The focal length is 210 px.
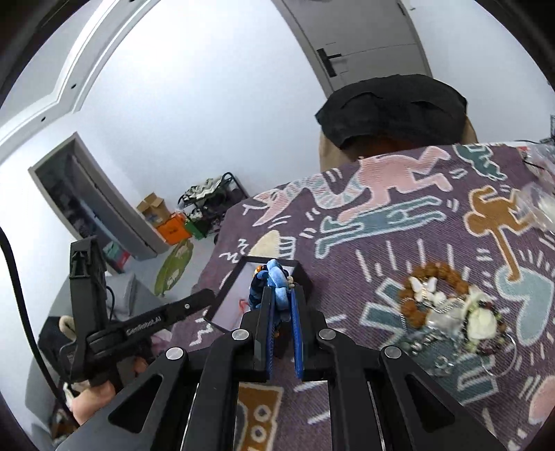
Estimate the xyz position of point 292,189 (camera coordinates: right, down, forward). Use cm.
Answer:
(2.6, -11.2, 47.3)

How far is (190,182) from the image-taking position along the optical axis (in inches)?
77.62

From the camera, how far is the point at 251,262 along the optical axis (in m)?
0.322

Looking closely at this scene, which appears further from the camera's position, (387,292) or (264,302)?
(387,292)

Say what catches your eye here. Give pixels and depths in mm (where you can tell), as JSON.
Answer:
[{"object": "blue bracelet", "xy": [275, 281]}, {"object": "patterned cloth", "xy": [381, 222], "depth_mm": 313}]

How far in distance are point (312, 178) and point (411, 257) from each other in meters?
0.279

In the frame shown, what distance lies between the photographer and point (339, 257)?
0.308 meters

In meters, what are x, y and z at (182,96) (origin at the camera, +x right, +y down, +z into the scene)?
(-0.816, -1.184, 1.346)

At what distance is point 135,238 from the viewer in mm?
2401

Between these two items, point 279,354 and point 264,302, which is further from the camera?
point 279,354

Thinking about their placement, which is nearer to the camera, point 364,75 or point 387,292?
point 387,292

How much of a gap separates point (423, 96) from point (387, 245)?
1.568 ft

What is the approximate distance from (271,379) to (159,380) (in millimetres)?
207

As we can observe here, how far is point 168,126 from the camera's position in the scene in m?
1.543

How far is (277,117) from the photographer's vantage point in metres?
1.443

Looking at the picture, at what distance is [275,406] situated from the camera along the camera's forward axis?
7.46 inches

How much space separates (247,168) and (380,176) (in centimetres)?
157.9

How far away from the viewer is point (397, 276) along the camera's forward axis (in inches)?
9.46
